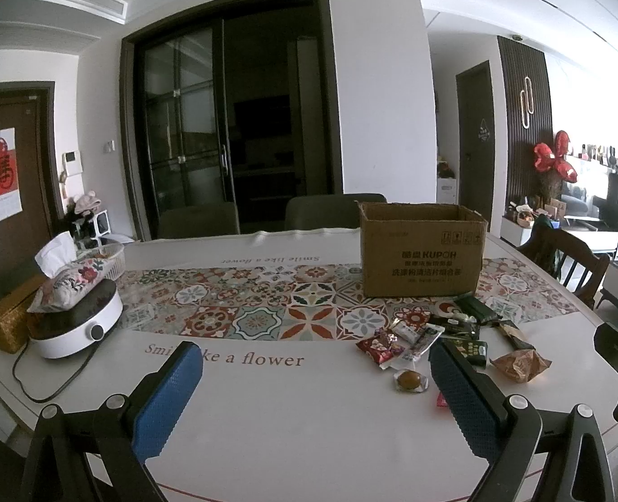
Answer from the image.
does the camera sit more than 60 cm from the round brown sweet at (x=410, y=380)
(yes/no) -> no
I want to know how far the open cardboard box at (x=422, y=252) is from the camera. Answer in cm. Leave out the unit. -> 45.4
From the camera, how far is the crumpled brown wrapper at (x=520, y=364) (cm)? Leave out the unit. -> 25.4
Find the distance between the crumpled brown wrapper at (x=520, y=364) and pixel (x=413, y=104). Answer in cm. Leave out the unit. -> 159.3
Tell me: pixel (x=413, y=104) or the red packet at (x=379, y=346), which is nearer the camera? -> red packet at (x=379, y=346)
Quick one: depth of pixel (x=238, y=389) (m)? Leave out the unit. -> 0.319
